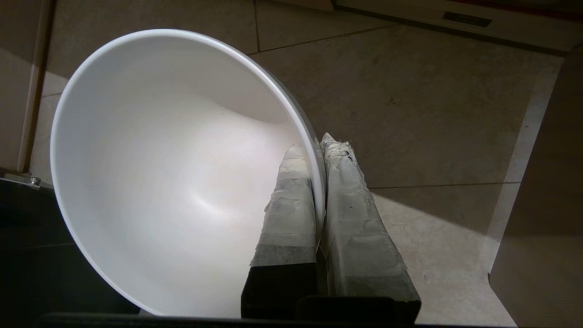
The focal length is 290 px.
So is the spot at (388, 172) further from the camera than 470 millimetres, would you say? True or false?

true

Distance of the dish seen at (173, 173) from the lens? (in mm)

164 millimetres

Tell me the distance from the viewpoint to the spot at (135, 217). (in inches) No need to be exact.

6 inches

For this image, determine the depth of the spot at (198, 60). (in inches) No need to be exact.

5 inches

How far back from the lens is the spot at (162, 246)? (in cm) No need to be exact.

15 centimetres

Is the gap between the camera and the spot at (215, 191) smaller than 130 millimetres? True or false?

false

